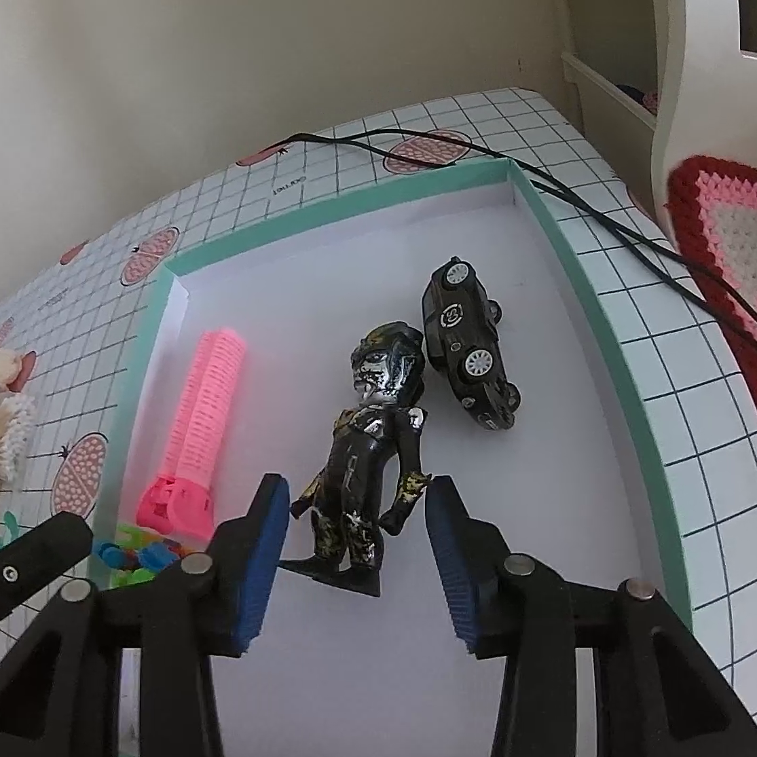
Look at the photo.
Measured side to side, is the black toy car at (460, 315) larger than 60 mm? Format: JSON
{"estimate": false}

